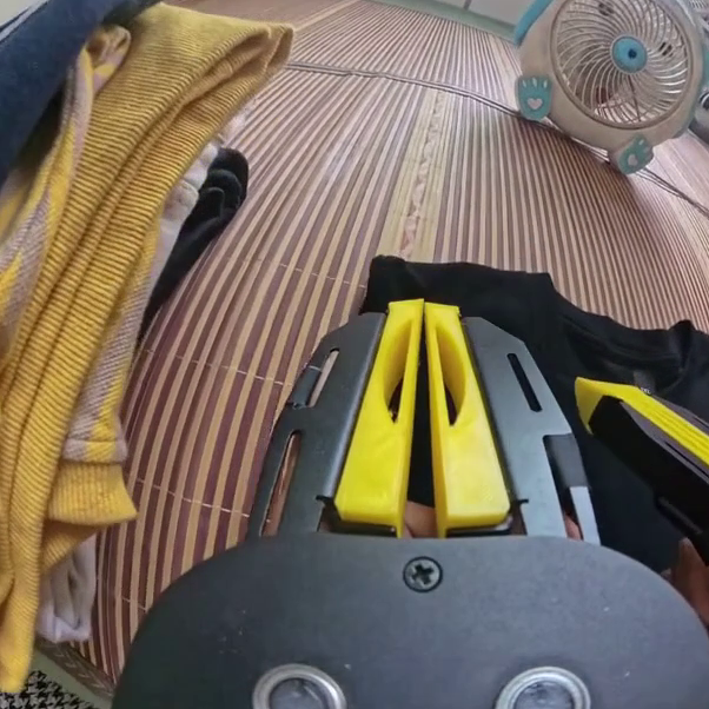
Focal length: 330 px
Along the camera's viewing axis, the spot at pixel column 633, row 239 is 32.0 centimeters out.
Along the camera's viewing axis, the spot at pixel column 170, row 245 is 17.2 centimeters out.
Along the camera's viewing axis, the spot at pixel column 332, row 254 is 26.0 centimeters out.
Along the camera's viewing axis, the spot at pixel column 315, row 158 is 30.9 centimeters out.
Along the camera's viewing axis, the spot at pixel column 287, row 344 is 22.9 centimeters out.
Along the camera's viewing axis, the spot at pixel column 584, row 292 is 27.2 centimeters out.
